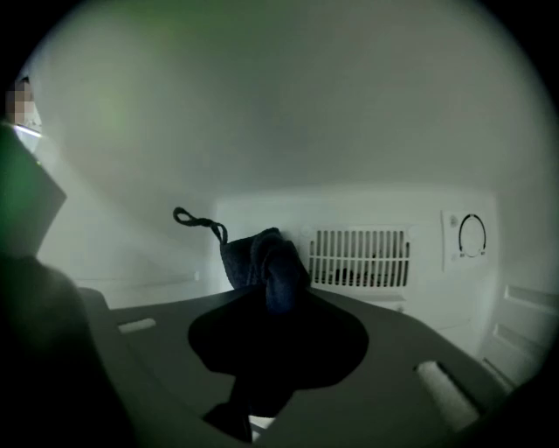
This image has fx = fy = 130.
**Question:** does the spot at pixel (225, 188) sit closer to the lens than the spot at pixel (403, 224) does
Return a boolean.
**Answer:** false

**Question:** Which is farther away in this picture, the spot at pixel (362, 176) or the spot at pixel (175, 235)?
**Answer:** the spot at pixel (175, 235)

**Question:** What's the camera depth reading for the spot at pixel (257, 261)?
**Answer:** approximately 10.1 centimetres

